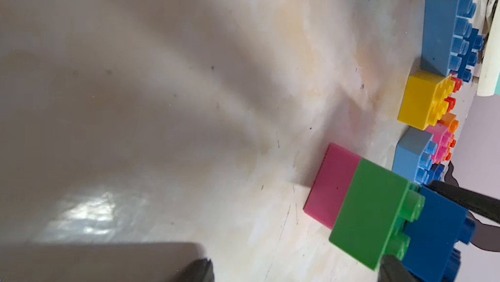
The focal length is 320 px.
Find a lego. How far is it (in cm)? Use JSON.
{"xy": [382, 205], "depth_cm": 11.5}
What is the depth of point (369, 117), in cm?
17.8
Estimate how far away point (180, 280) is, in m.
0.083
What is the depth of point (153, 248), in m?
0.075
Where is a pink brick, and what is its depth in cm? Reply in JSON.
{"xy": [340, 162], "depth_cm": 13.6}
